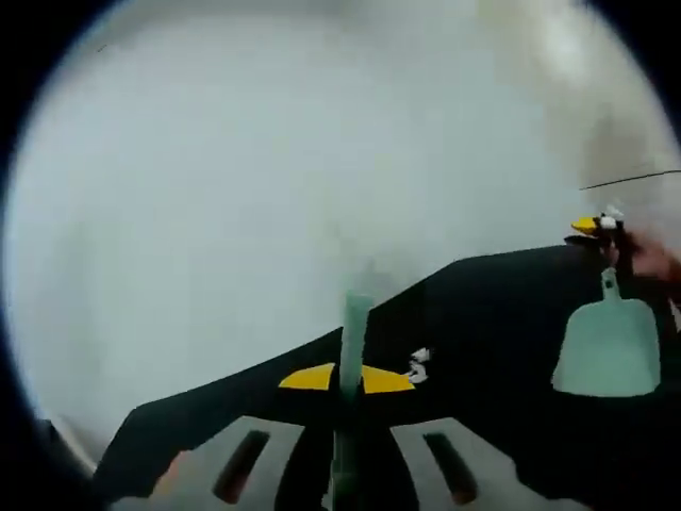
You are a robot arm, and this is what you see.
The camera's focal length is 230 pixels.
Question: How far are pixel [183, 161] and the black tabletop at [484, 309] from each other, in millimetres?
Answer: Approximately 720 mm.

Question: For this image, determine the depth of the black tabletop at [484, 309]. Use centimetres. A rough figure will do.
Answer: Approximately 35 cm.

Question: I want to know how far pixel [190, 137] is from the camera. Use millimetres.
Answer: Approximately 390 mm.

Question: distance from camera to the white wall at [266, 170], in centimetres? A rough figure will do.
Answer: Approximately 49 cm.

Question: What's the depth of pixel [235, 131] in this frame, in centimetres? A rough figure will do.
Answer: Approximately 45 cm.

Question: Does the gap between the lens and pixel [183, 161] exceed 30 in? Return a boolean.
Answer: False

